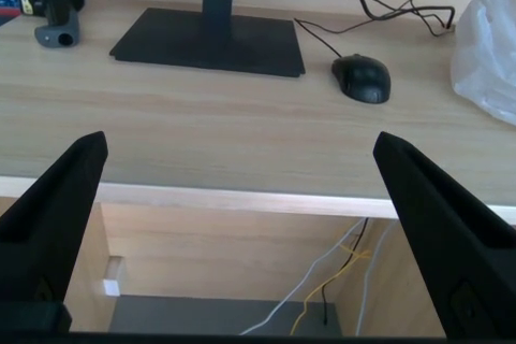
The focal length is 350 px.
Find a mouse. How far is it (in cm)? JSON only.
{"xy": [359, 71], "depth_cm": 37.9}
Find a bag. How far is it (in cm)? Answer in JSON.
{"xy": [512, 89], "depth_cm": 34.4}
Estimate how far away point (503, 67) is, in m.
0.348
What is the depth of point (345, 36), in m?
0.549
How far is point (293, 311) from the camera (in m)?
1.126
